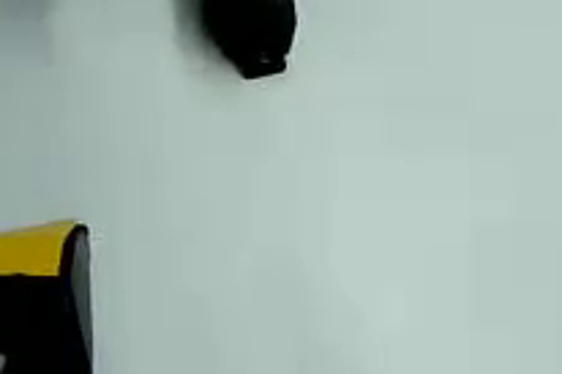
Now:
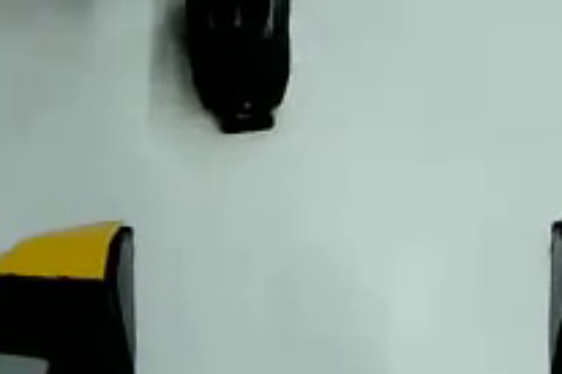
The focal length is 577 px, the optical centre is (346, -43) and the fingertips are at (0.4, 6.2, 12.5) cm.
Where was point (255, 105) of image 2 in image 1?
[270, 53]
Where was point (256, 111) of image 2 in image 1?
[273, 57]
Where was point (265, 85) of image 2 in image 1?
[278, 37]
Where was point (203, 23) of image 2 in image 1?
out of view
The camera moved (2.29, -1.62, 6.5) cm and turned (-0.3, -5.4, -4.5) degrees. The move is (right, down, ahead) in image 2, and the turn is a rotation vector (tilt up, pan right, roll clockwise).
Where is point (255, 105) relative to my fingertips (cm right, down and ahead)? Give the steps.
In image 1: (270, 53)
Lens distortion: small
With the camera's turn undone = (270, 53) rotated by (0.3, 5.4, 4.5) degrees = (318, 45)
Disparity in x = 318 - 255 = 63 px
Pixels from centre = 318 - 346 = -28 px
Depth = (focal length × move right - pixels from centre × move ahead) / disparity = (577 × 2.29 - (-28) × 6.5) / 63 = (1321.33 - (-182)) / 63 = 1503.33 / 63 = 23.9 cm
Right of the camera ≈ -3.9 cm
Down from the camera ≈ 6.3 cm
Offset = (right, down, depth) - fingertips = (-3.9, 6.3, 23.9) - (0.4, 6.2, 12.5) = (-4.3, 0.1, 11.4) cm
Would closing now pinch that exact spot? no
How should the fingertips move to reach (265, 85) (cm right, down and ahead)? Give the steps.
In image 1: (278, 37)
Lens distortion: small
With the camera's turn undone = (278, 37) rotated by (0.3, 5.4, 4.5) degrees = (327, 30)
Disparity in x = 327 - 265 = 62 px
Pixels from centre = 327 - 346 = -19 px
Depth = (focal length × move right - pixels from centre × move ahead) / disparity = (577 × 2.29 - (-19) × 6.5) / 62 = (1321.33 - (-123.5)) / 62 = 1444.83 / 62 = 23.3 cm
Right of the camera ≈ -3.3 cm
Down from the camera ≈ 5.3 cm
Offset = (right, down, depth) - fingertips = (-3.3, 5.3, 23.3) - (0.4, 6.2, 12.5) = (-3.7, -0.9, 10.8) cm
Would closing now pinch that exact spot? no
